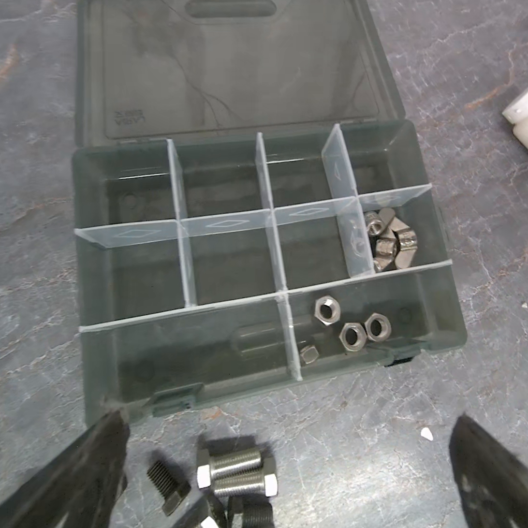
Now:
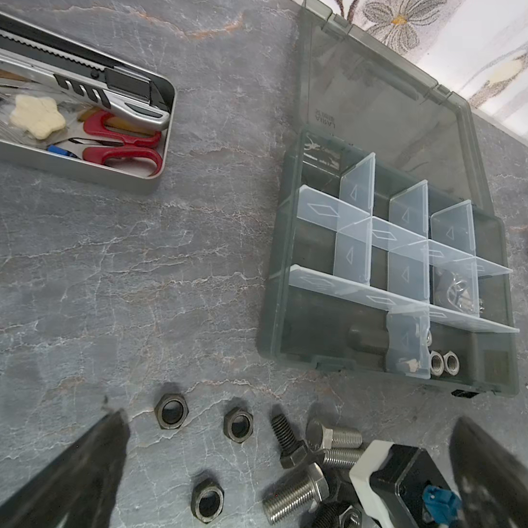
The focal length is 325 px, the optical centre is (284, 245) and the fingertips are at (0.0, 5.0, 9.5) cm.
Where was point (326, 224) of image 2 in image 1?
[161, 238]
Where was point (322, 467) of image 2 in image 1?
[215, 500]
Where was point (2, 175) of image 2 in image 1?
out of view
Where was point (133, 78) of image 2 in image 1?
out of view
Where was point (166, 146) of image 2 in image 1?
out of view
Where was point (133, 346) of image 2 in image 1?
out of view
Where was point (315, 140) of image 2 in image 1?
[103, 158]
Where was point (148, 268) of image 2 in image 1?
out of view
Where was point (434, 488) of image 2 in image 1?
out of view
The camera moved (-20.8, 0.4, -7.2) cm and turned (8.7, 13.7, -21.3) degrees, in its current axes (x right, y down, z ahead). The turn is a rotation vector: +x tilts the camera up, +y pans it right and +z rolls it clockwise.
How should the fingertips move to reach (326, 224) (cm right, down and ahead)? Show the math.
In image 1: (161, 238)
Lens distortion: small
Without the rotation = (161, 238) rotated by (-8.7, -13.7, 21.3) degrees = (67, 223)
Parallax in x = 67 − 326 = -259 px
Pixels from centre = 67 − 284 = -217 px
Depth = (focal length × move right − pixels from centre × move ahead) / parallax = (325 × (-20.8) − (-217) × (-7.2)) / (-259) = (-6760 − 1562.4) / (-259) = -8322.4 / (-259) = 32.1 cm
Right of the camera = (x − centre x) × depth / focal length = (326 − 284) × 32.1 / 325 = 4.1 cm
Down from the camera = (y − centre y) × depth / focal length = (224 − 245) × 32.1 / 325 = -2.1 cm
From the fingertips = (right, down, depth) − fingertips = (4.1, -2.1, 32.1) − (0.0, 5.0, 9.5) = (4.1, -7.1, 22.6) cm
If I closed now, would that point be between the fingertips? no
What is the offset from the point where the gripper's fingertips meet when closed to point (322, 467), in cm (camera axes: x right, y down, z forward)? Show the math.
In image 1: (215, 500)
Lens distortion: small
Without the rotation = (215, 500) rotated by (-8.7, -13.7, 21.3) degrees = (-19, 560)
Parallax in x = -19 − 322 = -341 px
Pixels from centre = -19 − 284 = -303 px
Depth = (focal length × move right − pixels from centre × move ahead) / parallax = (325 × (-20.8) − (-303) × (-7.2)) / (-341) = (-6760 − 2181.6) / (-341) = -8941.6 / (-341) = 26.2 cm
Right of the camera ≈ 3.0 cm
Down from the camera ≈ 16.8 cm
From the fingertips = (right, down, depth) − fingertips = (3.0, 16.8, 26.2) − (0.0, 5.0, 9.5) = (3.0, 11.8, 16.7) cm
If I closed now, would that point be between the fingertips? no
